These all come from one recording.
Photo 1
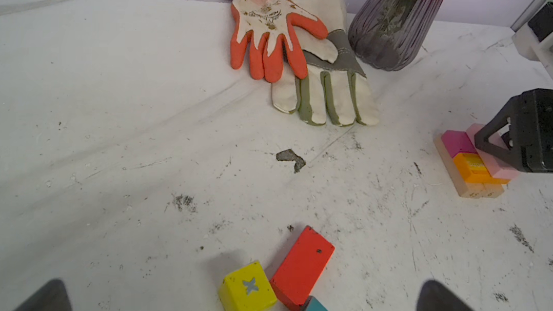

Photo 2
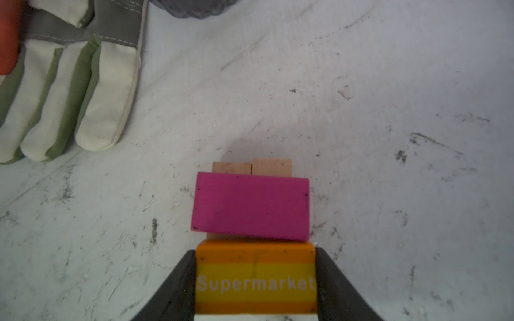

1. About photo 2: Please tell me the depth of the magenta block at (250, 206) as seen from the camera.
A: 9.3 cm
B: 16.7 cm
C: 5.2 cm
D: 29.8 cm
A: 9.3 cm
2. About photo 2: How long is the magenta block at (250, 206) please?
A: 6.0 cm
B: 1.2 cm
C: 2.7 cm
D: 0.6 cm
A: 6.0 cm
